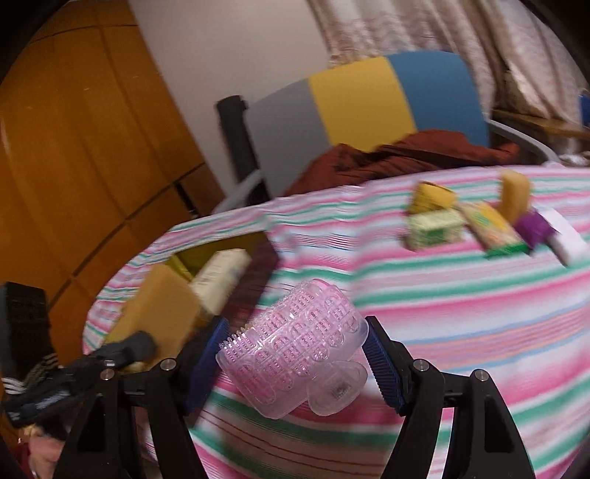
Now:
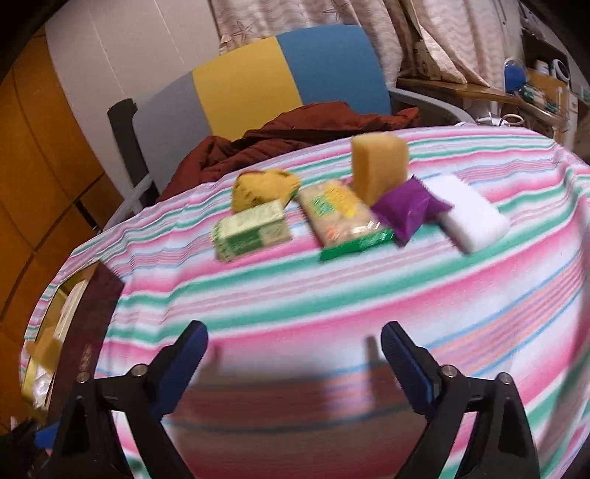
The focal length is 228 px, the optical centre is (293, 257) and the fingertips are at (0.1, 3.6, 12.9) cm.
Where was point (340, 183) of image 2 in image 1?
[488, 204]
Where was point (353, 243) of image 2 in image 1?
[506, 248]
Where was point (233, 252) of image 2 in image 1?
[427, 243]
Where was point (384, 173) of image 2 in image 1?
[519, 202]
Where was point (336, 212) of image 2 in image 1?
[493, 226]
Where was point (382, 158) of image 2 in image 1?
[520, 191]
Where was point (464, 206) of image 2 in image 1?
[563, 232]
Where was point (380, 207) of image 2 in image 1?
[518, 227]
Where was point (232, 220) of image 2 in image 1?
[423, 218]
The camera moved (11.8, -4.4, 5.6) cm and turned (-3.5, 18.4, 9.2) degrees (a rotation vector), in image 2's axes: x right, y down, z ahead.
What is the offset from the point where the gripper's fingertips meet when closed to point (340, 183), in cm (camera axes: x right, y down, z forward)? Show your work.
Match in image 1: (488, 204)
Lens distortion: too large to triangulate
Depth by eye: about 22.3 cm
Right of the camera: about 4.9 cm
Down from the camera: about -7.7 cm
From the fingertips = (right, down, depth) - fingertips = (4.9, -7.7, 22.3) - (0.1, 3.6, 12.9) = (4.8, -11.3, 9.4) cm
Between the fingers? no
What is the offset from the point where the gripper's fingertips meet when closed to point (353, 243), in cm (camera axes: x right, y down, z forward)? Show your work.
Match in image 1: (506, 248)
Lens distortion: too large to triangulate
Depth by eye: about 17.5 cm
Right of the camera = (x - centre x) * depth / focal length = (353 - 293) * 17.5 / 228 = 4.6 cm
Down from the camera = (y - centre y) * depth / focal length = (243 - 257) * 17.5 / 228 = -1.1 cm
From the fingertips = (right, down, depth) - fingertips = (4.6, -1.1, 17.5) - (0.1, 3.6, 12.9) = (4.5, -4.7, 4.6) cm
Between the fingers? no
